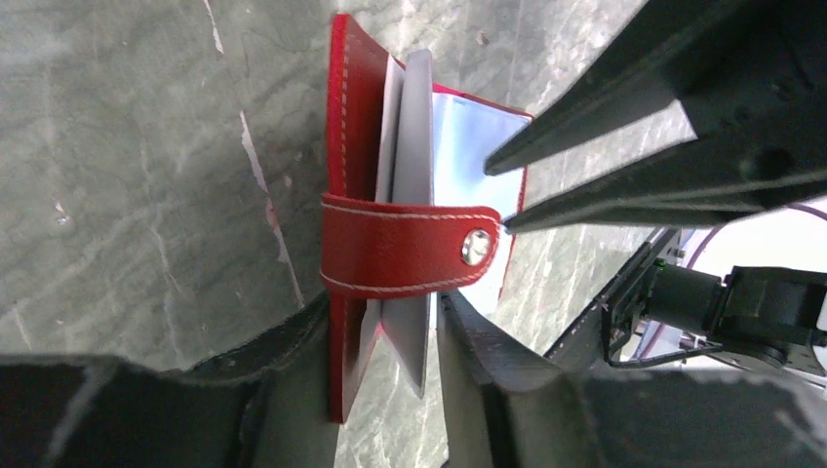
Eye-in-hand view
1. my fingertips and the red card holder seen at column 391, row 244: how far apart, in cm? Roughly is fine. Just the number.
6
